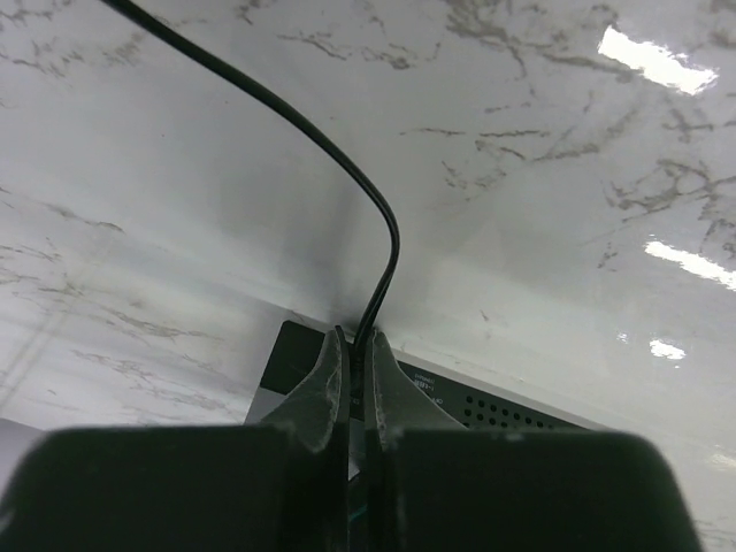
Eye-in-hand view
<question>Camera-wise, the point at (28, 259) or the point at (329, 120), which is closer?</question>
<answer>the point at (329, 120)</answer>
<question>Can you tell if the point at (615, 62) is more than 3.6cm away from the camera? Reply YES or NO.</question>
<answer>YES</answer>
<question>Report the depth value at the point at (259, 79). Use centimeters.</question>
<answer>8.1cm</answer>
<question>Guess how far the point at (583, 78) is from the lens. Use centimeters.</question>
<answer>6.8cm</answer>
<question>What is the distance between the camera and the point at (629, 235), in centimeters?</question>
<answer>9.1cm</answer>
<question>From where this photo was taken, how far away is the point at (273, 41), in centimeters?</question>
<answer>7.5cm</answer>
